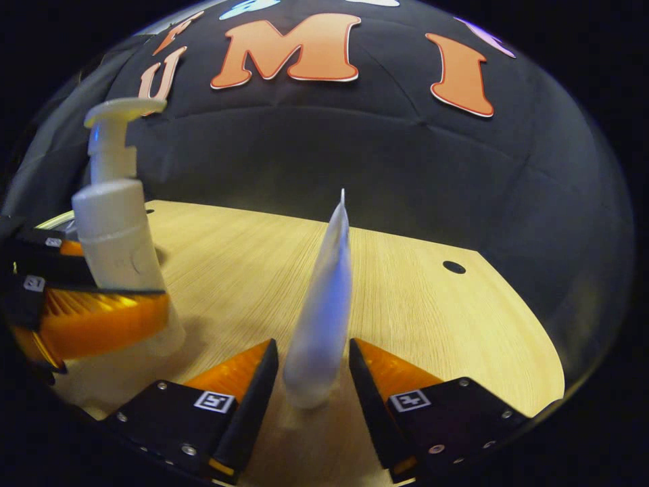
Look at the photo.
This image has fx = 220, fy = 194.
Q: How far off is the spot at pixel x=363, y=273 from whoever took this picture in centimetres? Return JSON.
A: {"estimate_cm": 34.8}
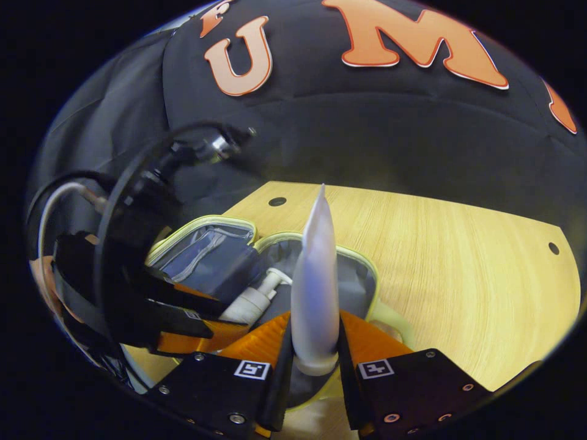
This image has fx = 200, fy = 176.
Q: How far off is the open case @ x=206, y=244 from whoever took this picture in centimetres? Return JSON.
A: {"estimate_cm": 40.2}
